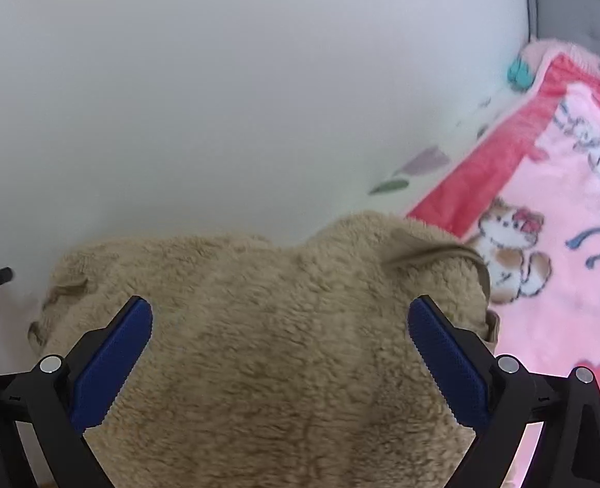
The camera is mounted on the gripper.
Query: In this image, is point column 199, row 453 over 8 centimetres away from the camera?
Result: Yep.
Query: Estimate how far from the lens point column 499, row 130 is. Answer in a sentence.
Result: The camera sees point column 499, row 130 at a depth of 67.2 centimetres.
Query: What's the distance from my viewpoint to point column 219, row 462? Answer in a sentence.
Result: In this image, the depth of point column 219, row 462 is roughly 16.7 centimetres.
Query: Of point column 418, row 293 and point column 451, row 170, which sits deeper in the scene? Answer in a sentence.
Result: For point column 418, row 293 versus point column 451, row 170, the deeper object is point column 451, row 170.
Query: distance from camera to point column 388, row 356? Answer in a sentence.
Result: Point column 388, row 356 appears at a camera distance of 19.3 centimetres.
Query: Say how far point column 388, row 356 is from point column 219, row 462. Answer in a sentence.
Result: In the real scene, point column 388, row 356 and point column 219, row 462 are separated by 12.9 centimetres, point to point.
